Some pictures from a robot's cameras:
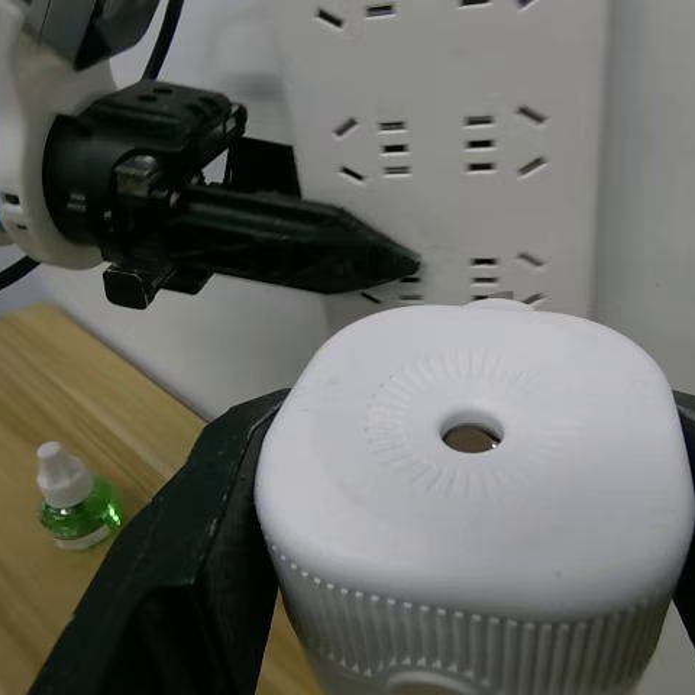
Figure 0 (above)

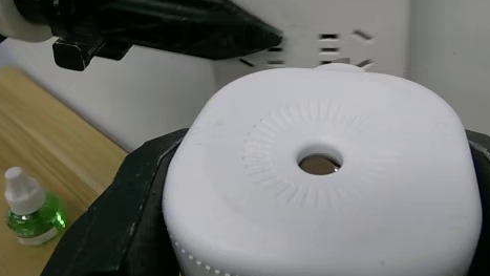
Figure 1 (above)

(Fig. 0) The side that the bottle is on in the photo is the left.
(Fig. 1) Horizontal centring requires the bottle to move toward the right.
